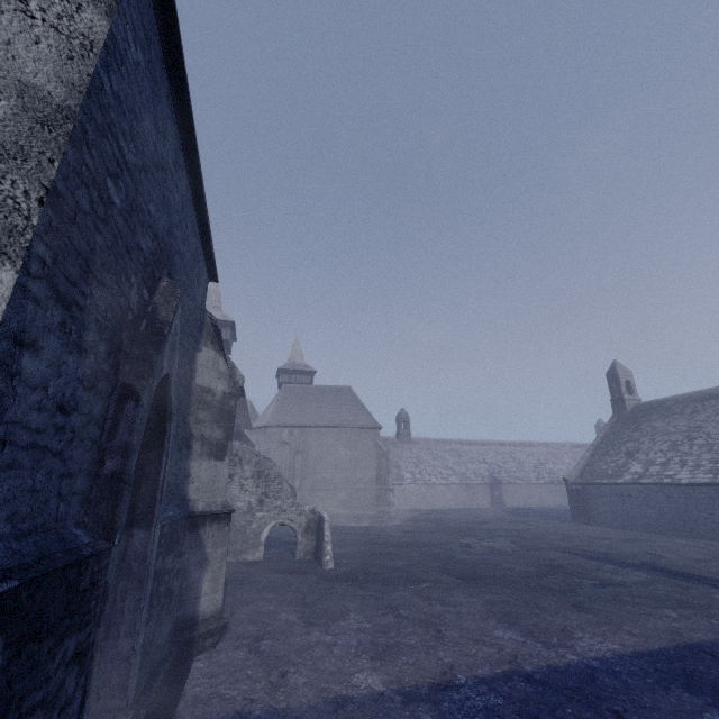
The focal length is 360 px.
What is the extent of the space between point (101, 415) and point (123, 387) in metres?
0.37

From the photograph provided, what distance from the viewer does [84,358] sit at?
115 inches

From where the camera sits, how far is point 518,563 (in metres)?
13.6

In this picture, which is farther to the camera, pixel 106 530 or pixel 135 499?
pixel 135 499

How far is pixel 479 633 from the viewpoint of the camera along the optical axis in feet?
24.0

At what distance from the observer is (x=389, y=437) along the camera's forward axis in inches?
1999

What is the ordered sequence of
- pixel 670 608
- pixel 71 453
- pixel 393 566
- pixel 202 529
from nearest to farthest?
pixel 71 453, pixel 202 529, pixel 670 608, pixel 393 566

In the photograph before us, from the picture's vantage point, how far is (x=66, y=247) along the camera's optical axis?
253cm

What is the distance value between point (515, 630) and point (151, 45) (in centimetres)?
1099

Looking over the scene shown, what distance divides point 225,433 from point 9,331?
6.27m

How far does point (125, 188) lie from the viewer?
340 centimetres

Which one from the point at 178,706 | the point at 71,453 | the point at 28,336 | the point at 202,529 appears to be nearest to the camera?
the point at 28,336

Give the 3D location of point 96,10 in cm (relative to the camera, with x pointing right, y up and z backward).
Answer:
(-76, 100, -103)

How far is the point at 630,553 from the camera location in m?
15.5

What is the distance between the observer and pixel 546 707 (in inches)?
192

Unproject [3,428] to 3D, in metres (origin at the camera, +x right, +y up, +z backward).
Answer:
(-2.04, -0.40, -2.06)

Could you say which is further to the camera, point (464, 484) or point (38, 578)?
point (464, 484)

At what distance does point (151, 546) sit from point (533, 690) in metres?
5.79

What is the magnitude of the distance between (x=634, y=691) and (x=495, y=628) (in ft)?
8.76

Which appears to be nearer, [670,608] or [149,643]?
[149,643]

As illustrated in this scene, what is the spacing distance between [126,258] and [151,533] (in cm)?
332

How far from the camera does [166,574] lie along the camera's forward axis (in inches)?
210

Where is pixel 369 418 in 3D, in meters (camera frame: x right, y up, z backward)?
(0.89, -5.47, -33.34)
